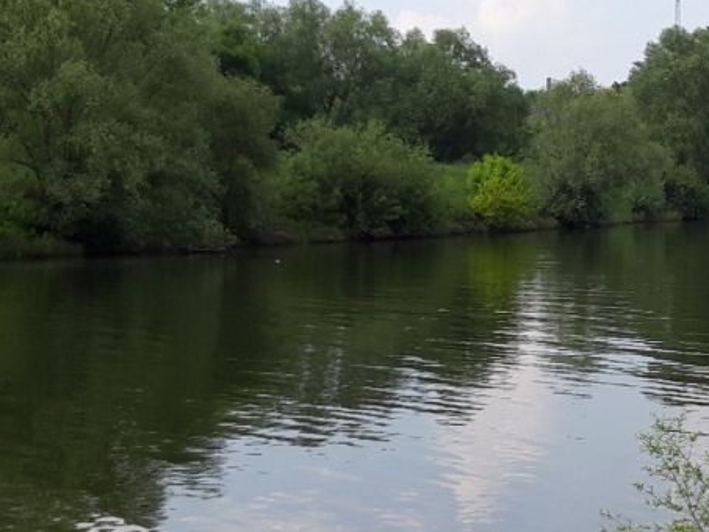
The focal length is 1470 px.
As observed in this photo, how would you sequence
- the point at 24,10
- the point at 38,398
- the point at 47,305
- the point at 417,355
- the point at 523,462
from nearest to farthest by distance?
the point at 523,462, the point at 38,398, the point at 417,355, the point at 47,305, the point at 24,10

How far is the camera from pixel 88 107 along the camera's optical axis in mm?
58429

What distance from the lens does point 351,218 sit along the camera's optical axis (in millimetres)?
74789

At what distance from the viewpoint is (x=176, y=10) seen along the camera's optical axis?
250 ft

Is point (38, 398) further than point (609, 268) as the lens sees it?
No

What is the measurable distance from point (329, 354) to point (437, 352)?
2556 mm

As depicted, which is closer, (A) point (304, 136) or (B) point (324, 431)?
(B) point (324, 431)

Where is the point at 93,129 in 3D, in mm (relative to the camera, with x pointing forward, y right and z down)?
(57657, -10159, -5341)

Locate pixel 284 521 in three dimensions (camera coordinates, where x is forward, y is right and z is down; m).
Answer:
(18.44, -0.87, 3.18)

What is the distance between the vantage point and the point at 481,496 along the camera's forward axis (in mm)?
19874

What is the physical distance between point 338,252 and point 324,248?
123 inches

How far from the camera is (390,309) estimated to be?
43.2 metres

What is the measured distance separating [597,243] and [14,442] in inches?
2284

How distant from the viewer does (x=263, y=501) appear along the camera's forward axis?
1955 centimetres

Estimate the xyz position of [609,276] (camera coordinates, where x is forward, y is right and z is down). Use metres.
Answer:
(56.09, 9.79, 0.39)

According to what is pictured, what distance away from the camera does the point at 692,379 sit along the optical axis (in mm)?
29736

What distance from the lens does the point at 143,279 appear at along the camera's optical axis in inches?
2028

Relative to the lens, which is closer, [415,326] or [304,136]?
[415,326]

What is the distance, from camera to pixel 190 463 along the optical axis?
2174 centimetres

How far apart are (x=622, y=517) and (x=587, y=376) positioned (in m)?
12.1

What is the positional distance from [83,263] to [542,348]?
1059 inches

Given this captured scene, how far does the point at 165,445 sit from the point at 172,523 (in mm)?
4781

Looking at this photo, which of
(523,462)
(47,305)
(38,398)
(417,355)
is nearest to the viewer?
(523,462)
